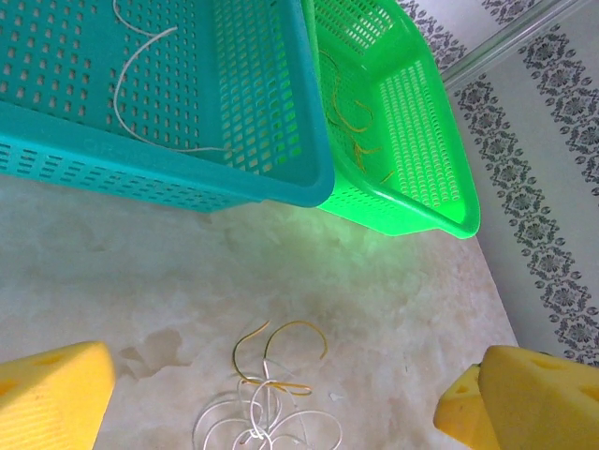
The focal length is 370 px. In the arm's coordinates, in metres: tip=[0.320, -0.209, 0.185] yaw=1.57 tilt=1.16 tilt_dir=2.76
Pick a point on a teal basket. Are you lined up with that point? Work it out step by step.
Teal basket: at (227, 82)
Where the gripper would land if lowered vertically: (96, 410)
Error right in the picture ≈ 0.028 m
Error up in the picture ≈ 0.272 m
Picture right, in the arm's axes = (cos(yaw), sin(yaw)) = (cos(1.57), sin(1.57)) = (0.001, 1.000)
Picture up, in the arm's axes = (-sin(yaw), cos(yaw)) = (-1.000, 0.001)
Move = error right * picture right + error up * picture up = 0.028 * (0.001, 1.000) + 0.272 * (-1.000, 0.001) = (-0.272, 0.028) m
Goal = tip + move = (0.320, -0.209) + (-0.272, 0.028) = (0.048, -0.181) m
Distance to move = sqrt((-0.272)^2 + 0.028^2) = 0.273 m
Lined up (within 0.02 m)? 0.273 >= 0.02, so no
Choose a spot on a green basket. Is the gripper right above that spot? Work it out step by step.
Green basket: at (410, 187)
Where the gripper would land if lowered vertically: (96, 410)
Error right in the picture ≈ 0.304 m
Error up in the picture ≈ 0.288 m
Picture right, in the arm's axes = (cos(yaw), sin(yaw)) = (cos(1.57), sin(1.57)) = (0.001, 1.000)
Picture up, in the arm's axes = (-sin(yaw), cos(yaw)) = (-1.000, 0.001)
Move = error right * picture right + error up * picture up = 0.304 * (0.001, 1.000) + 0.288 * (-1.000, 0.001) = (-0.288, 0.304) m
Goal = tip + move = (0.320, -0.209) + (-0.288, 0.304) = (0.032, 0.095) m
Distance to move = sqrt((-0.288)^2 + 0.304^2) = 0.419 m
Lined up (within 0.02 m)? 0.419 >= 0.02, so no
